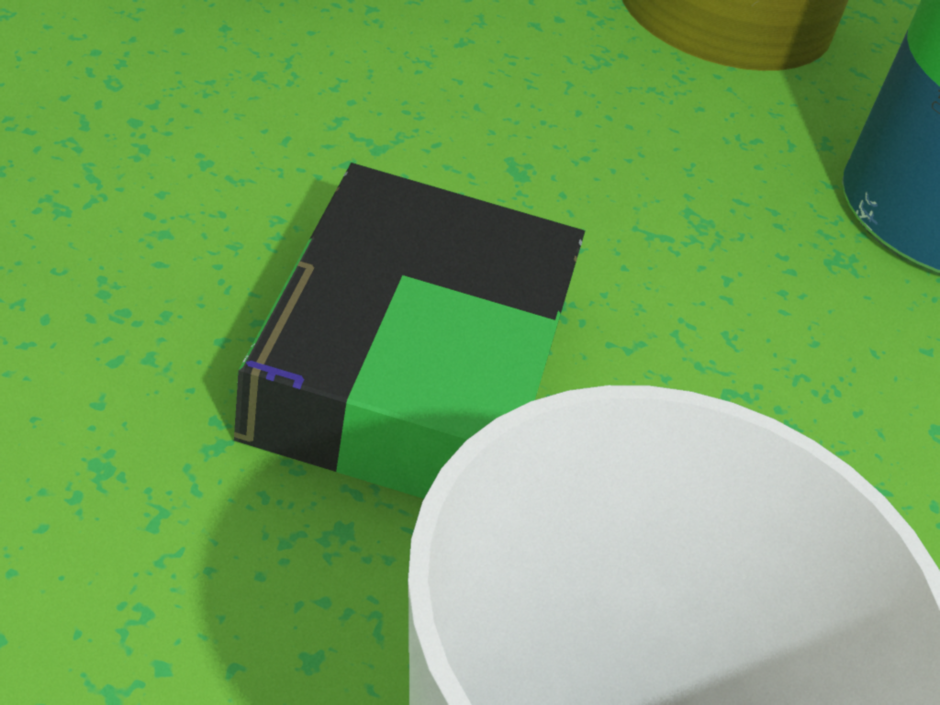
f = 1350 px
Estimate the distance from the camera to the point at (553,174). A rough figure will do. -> Depth: 45 centimetres.
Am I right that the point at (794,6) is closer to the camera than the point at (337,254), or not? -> no
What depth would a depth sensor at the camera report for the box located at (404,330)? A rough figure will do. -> 34 centimetres from the camera.
